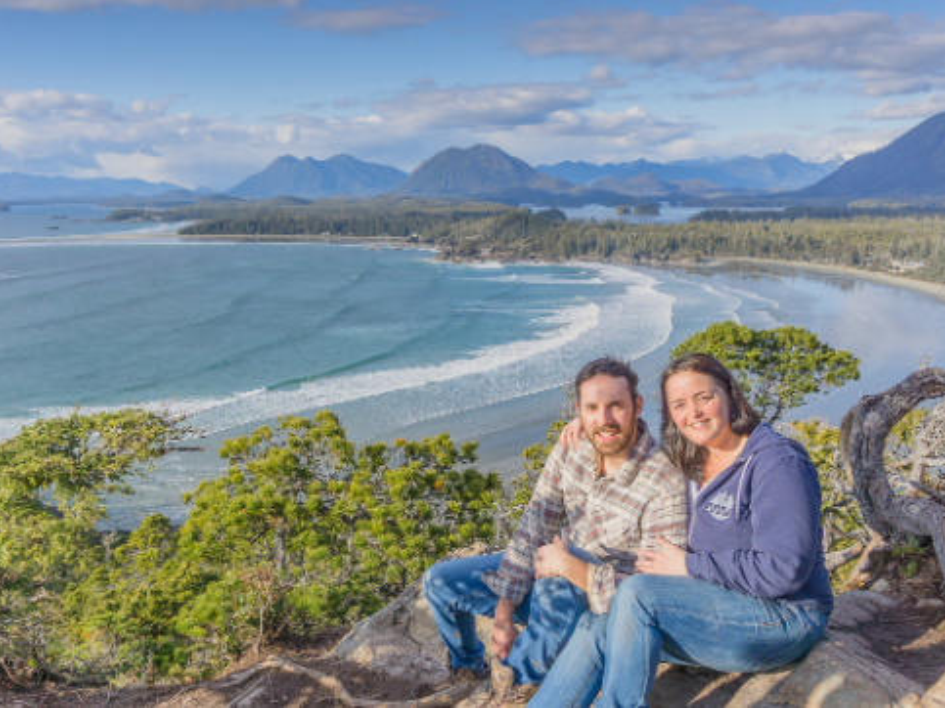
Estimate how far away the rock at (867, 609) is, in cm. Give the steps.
Edges: (833, 606), (898, 606)
Physical span ≈ 35.1 cm
Span in the image = 898 − 833 = 65 px
Focal length ≈ 680 px
Depth = focal length × physical span ÷ span in the image = 680 × 35.1 ÷ 65 = 367.2 cm
